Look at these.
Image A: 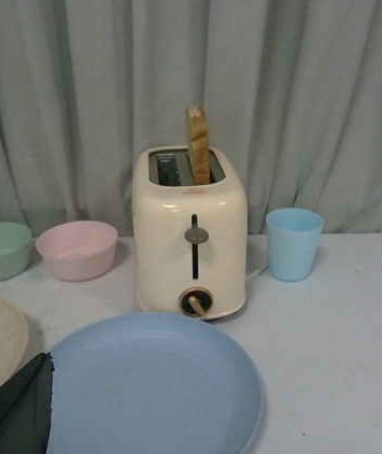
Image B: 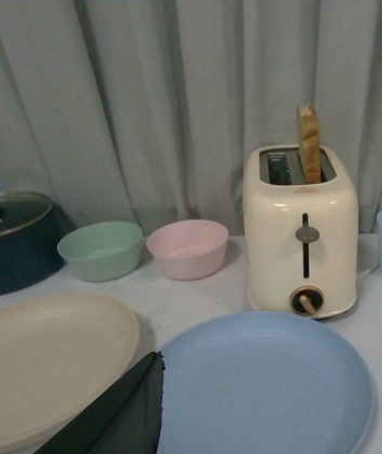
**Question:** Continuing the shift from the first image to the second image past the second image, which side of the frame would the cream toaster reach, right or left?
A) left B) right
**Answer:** B

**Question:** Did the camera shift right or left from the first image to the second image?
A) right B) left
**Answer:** B

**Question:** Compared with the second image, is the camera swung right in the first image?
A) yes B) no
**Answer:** A

